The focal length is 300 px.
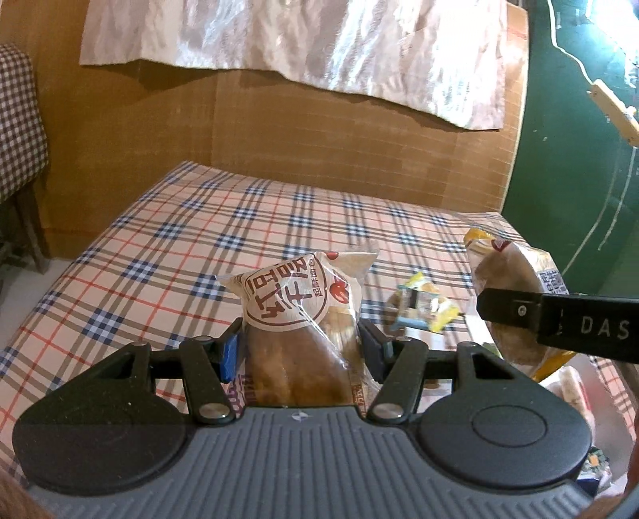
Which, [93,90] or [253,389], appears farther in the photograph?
[93,90]

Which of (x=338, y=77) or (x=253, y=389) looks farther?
(x=338, y=77)

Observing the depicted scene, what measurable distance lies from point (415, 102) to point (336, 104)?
21.1cm

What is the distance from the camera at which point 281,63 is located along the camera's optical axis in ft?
1.999

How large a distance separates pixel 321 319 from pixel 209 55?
0.764 meters

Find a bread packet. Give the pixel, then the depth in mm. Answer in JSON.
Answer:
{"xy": [304, 319], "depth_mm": 125}

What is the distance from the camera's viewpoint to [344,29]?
1.779 feet

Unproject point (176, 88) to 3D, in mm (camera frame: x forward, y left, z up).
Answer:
(633, 360, 468)

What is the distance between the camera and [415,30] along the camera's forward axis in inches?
21.53

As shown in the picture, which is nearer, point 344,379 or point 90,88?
point 344,379

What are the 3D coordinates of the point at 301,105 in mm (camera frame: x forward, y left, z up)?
(688, 27, 406)

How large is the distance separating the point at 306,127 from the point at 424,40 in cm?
40.4

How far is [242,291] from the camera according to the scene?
0.440 ft

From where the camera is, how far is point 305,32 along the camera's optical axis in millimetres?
560

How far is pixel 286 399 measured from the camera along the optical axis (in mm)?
112

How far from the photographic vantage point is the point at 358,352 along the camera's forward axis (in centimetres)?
12.5

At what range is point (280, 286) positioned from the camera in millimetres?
133

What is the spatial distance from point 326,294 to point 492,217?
763mm
